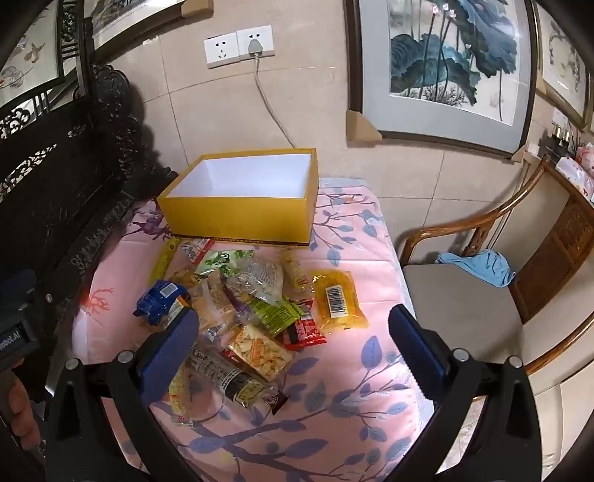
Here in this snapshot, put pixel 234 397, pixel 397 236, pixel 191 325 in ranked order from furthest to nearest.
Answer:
pixel 397 236, pixel 234 397, pixel 191 325

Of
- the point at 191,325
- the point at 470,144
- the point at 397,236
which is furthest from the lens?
the point at 397,236

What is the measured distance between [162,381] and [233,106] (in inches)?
24.26

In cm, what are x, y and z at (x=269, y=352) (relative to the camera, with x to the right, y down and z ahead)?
(-3.5, 14.4, 27.2)

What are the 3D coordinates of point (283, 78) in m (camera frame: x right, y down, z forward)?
(-0.033, -0.402, 0.463)

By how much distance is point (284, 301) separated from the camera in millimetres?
339

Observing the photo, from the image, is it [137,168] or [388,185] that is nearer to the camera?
[137,168]

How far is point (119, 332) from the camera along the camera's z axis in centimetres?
32.2

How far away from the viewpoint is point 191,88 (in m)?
0.46

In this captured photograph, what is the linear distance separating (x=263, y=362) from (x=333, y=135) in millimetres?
559

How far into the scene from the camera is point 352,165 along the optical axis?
63.5 cm

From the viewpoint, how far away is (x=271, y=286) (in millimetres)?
338

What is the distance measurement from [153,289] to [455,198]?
0.94 m

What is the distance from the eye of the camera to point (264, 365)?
264 millimetres

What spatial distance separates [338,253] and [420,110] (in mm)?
446

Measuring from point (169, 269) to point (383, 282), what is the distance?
1.419ft

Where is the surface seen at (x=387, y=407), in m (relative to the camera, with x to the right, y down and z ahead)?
(0.122, 0.224, 0.230)

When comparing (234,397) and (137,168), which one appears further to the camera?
(137,168)

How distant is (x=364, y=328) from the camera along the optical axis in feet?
1.07

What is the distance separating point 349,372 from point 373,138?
522 mm

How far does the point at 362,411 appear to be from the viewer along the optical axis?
0.762ft

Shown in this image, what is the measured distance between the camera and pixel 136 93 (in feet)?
1.45

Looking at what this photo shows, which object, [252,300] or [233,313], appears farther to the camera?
[252,300]
